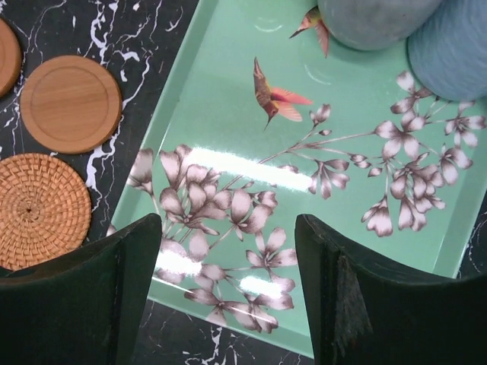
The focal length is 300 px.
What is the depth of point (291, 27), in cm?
28.3
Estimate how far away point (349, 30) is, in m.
0.243
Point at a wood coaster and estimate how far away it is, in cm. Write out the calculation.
Location: (70, 98)
Edge pixels: (20, 104), (121, 104)
Size in pixels = 121 - 20 = 101 px
Real size ≈ 9.0 cm
Distance from the camera = focal length · real size / size in pixels = 300 · 9.0 / 101 = 26.7 cm
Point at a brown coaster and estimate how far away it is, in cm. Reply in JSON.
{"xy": [44, 197], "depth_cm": 26.7}
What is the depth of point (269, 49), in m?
0.282
